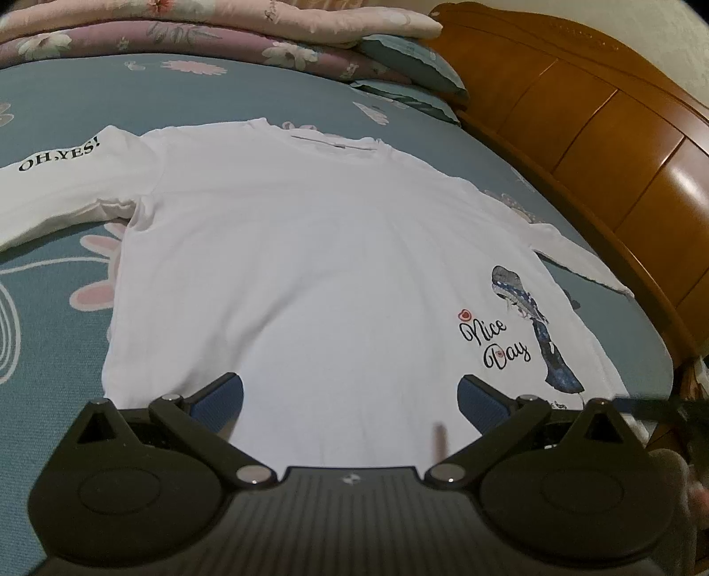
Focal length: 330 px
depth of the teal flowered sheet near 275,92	51.6 centimetres.
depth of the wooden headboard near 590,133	66.4 centimetres.
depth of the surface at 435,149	61.4 centimetres.
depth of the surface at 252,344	16.1 centimetres.
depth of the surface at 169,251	17.8 centimetres.
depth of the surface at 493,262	33.6 centimetres.
